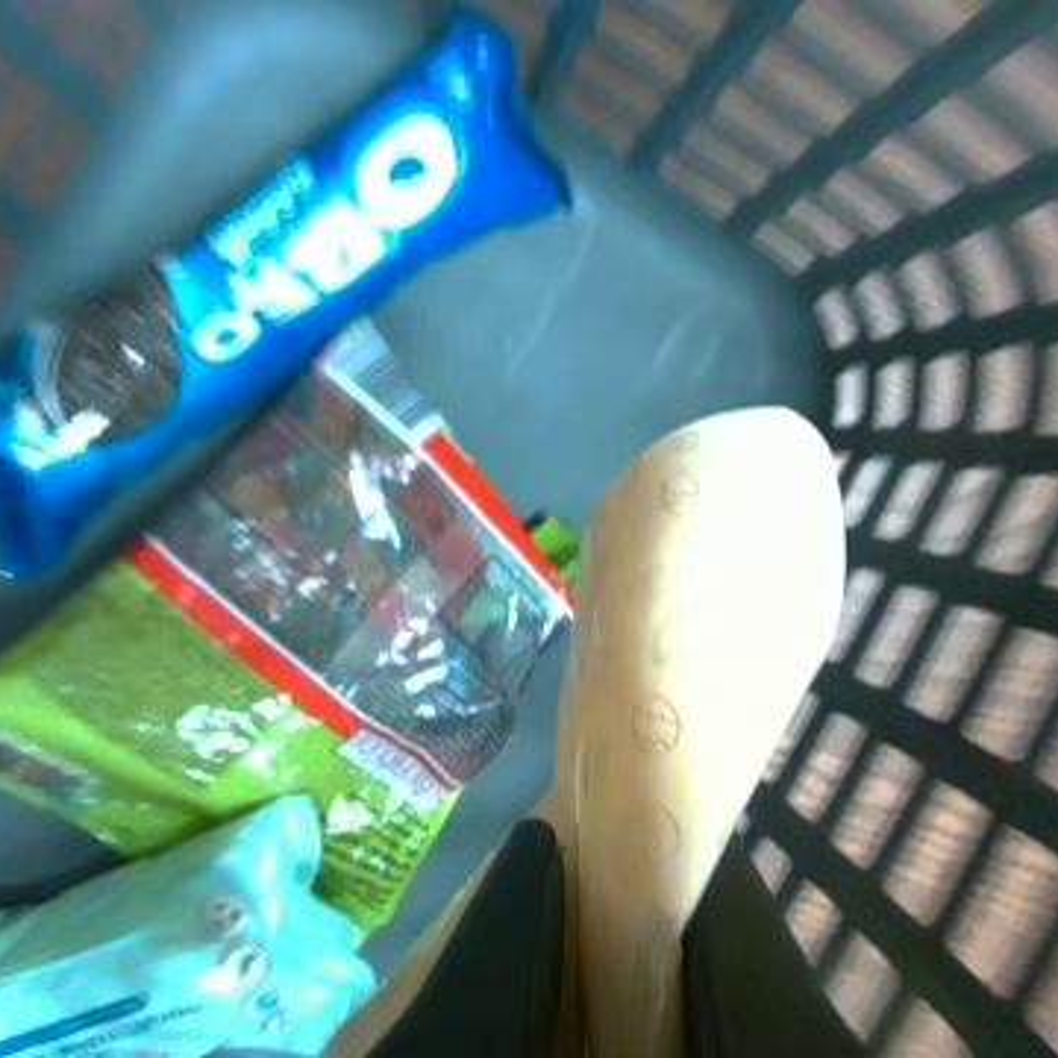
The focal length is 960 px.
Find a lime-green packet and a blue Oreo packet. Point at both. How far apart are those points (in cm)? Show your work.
Lime-green packet: at (295, 650), depth ≈ 29.7 cm
Blue Oreo packet: at (124, 377), depth ≈ 28.4 cm
Gap across the image ≈ 9.6 cm
Depth gap = 29.7 - 28.4 = 1.3 cm
Total distance = √(gap across the image² + depth gap²) = √(9.6² + 1.3²) = 9.7 cm
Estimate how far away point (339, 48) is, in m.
0.299
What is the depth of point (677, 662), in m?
0.085
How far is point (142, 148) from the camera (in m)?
0.291
